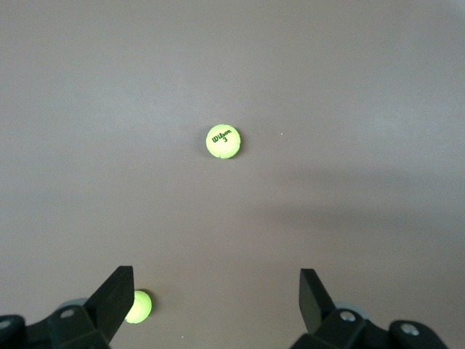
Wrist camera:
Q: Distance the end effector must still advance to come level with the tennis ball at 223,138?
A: 388 millimetres.
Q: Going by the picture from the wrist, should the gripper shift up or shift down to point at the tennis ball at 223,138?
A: Up.
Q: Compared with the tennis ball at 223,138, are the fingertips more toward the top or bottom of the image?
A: Bottom.
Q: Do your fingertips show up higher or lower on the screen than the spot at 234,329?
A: Higher.
